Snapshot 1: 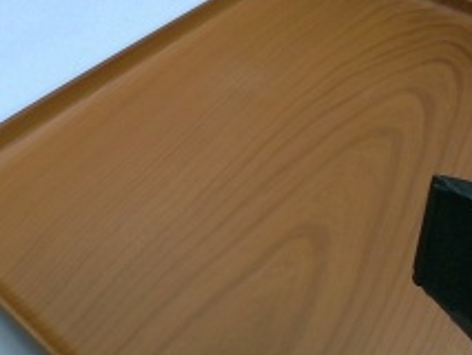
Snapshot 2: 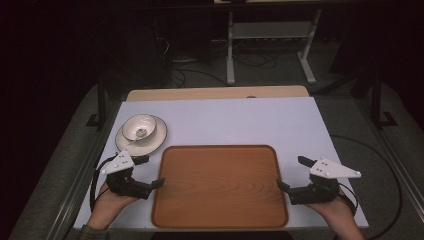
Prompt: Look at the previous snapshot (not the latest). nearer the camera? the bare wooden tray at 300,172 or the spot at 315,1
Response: the bare wooden tray at 300,172

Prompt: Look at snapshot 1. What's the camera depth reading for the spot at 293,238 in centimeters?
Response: about 21.1 cm

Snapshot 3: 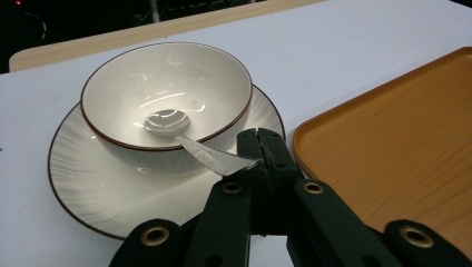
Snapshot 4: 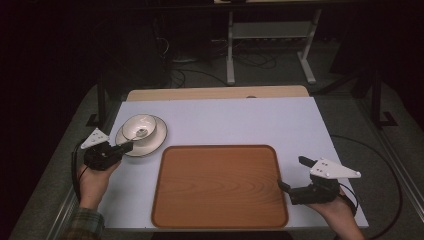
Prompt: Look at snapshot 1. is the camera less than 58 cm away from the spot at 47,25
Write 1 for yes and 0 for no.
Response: 1

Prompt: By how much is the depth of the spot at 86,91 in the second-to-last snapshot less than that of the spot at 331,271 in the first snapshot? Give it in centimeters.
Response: 4.8 cm

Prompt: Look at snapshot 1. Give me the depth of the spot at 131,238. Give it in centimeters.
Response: about 19.5 cm

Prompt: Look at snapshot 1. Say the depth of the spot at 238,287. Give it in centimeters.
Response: about 19.0 cm

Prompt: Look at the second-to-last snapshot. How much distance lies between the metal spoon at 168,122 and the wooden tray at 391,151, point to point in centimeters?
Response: about 20.6 cm

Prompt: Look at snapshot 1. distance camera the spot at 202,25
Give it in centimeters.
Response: about 31.9 cm

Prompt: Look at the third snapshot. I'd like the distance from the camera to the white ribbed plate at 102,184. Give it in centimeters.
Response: about 18.1 cm

